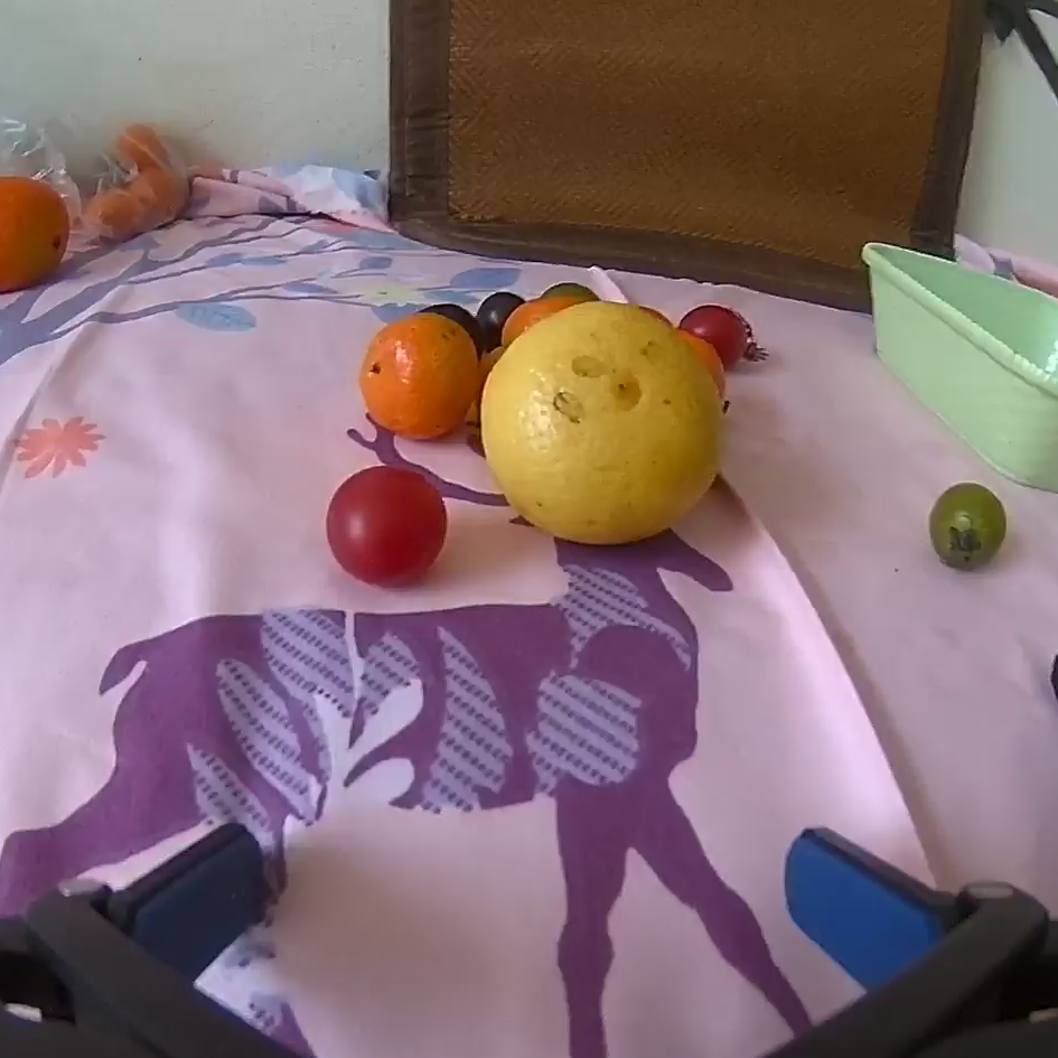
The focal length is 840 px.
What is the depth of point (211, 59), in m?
0.39
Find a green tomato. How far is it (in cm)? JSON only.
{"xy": [964, 517], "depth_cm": 23.8}
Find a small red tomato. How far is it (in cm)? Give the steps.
Position in the image: (386, 517)
Opposite edges: (326, 525), (446, 525)
Span in pixels = 446 - 326 = 120 px
True span ≈ 2.9 cm
Depth = focal length · true span / span in pixels = 840 · 2.9 / 120 = 20.3 cm
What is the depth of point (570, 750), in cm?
17.7
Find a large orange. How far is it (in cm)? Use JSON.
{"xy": [0, 230], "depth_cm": 29.6}
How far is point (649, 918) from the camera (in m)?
0.15
